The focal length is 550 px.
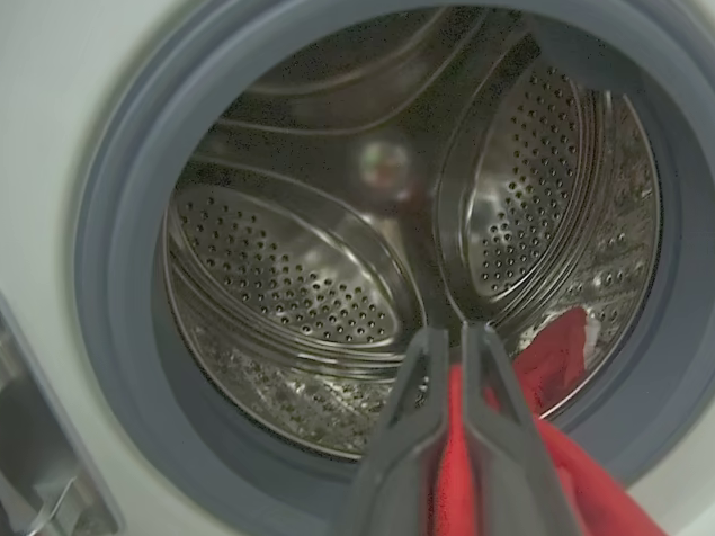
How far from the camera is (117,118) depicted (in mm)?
233

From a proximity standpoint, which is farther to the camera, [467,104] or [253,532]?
[467,104]

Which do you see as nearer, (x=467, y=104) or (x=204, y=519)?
(x=204, y=519)

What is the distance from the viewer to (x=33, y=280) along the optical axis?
25.7 cm

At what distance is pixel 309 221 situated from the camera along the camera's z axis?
65.1 centimetres

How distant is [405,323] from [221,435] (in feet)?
1.344

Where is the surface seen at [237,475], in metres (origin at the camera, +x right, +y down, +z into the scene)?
(-0.063, 0.110, 0.302)

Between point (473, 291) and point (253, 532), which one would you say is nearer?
point (253, 532)

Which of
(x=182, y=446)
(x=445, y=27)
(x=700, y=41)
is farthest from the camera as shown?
(x=445, y=27)

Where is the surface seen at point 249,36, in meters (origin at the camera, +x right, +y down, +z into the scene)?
(-0.039, -0.085, 0.221)

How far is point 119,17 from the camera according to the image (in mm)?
220

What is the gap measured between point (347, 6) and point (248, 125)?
398 mm

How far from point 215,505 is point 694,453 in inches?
11.49

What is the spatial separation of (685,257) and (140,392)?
304mm

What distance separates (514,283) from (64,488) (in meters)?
0.549

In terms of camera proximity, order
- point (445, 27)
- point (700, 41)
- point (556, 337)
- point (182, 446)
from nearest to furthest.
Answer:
1. point (700, 41)
2. point (182, 446)
3. point (556, 337)
4. point (445, 27)

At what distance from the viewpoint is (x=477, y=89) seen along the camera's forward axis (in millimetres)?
607

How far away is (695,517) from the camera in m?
0.337

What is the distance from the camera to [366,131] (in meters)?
0.617

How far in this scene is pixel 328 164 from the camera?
2.056 ft

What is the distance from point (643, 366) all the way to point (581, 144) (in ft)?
1.255

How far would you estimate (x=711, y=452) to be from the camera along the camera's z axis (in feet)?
1.053

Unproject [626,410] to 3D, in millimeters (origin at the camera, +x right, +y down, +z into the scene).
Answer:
(175, 94, 335)
